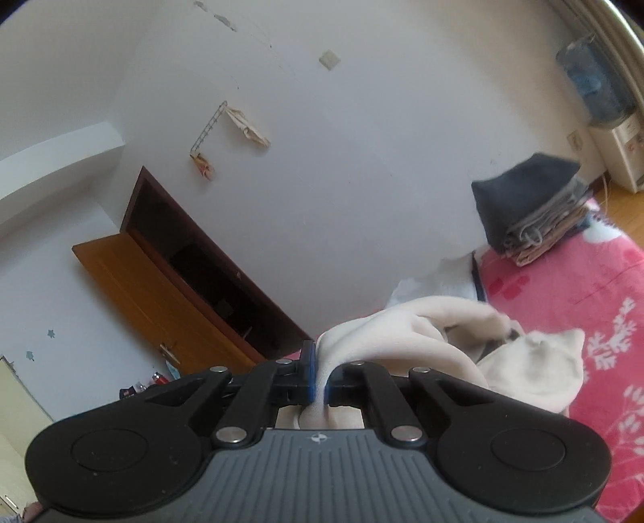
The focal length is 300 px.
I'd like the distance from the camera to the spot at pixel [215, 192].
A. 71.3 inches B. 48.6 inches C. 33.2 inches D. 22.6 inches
A
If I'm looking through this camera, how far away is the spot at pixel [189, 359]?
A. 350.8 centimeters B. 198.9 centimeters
B
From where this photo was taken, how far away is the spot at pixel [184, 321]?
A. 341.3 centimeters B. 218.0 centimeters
B
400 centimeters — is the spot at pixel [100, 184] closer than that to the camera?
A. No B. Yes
B
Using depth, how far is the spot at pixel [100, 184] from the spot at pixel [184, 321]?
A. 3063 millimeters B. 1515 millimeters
B
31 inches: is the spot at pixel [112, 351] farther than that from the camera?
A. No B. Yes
B
